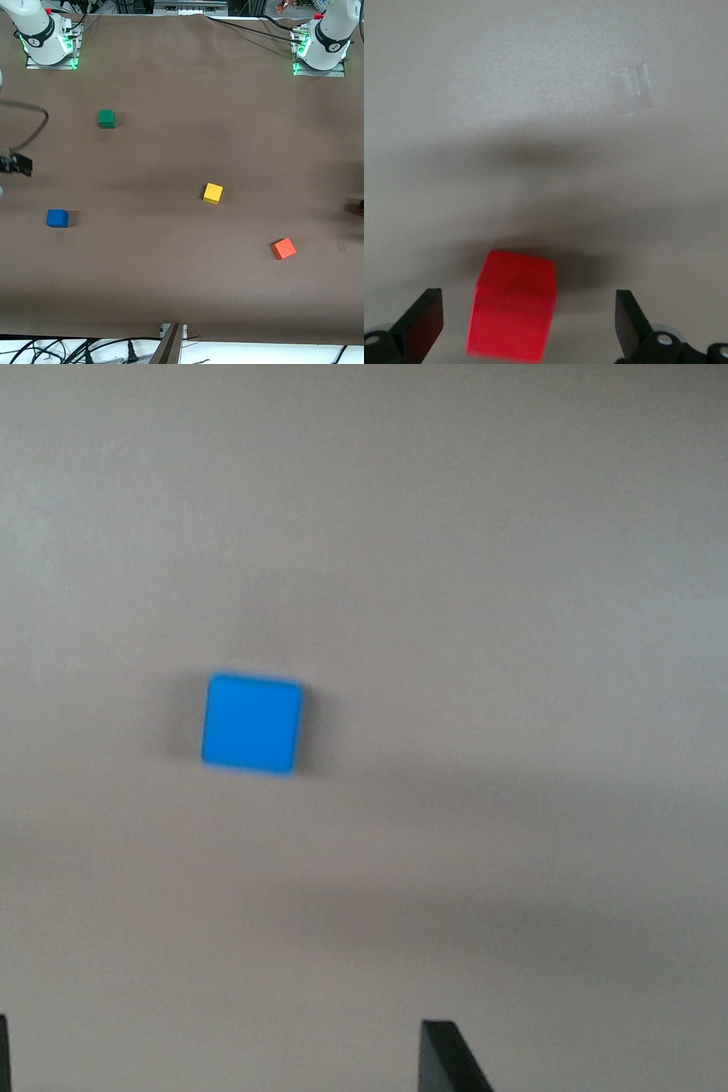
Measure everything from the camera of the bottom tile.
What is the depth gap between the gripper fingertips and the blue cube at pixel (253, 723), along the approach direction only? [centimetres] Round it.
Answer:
21 cm
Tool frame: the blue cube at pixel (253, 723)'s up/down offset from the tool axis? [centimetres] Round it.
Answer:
up: 7 cm
